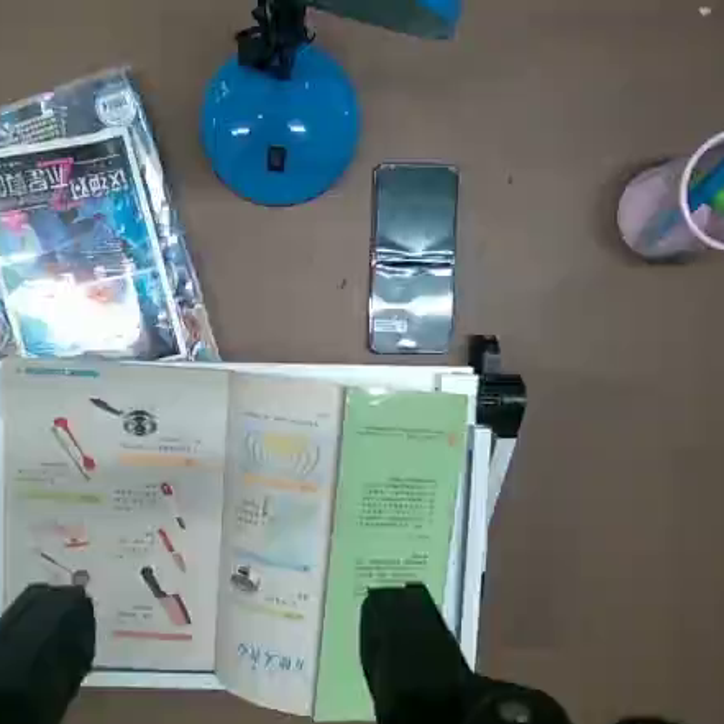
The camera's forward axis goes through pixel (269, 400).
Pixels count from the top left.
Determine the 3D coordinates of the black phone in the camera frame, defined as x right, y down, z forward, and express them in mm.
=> (130, -181, 560)
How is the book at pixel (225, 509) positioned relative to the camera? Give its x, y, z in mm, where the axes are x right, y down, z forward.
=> (-32, 81, 471)
